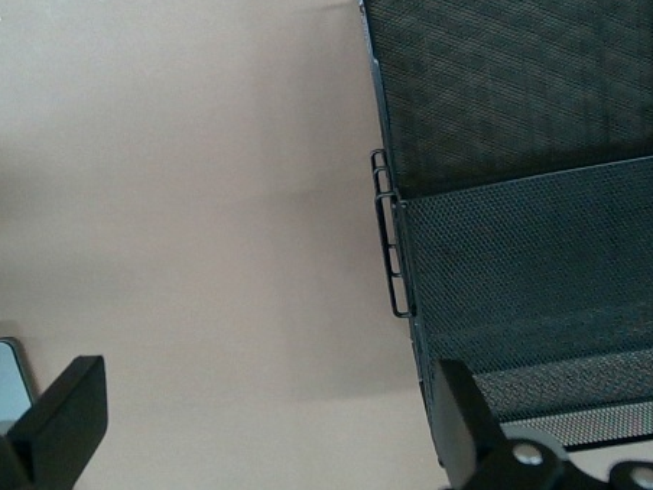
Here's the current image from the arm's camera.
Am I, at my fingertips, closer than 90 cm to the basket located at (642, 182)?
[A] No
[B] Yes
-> [B]
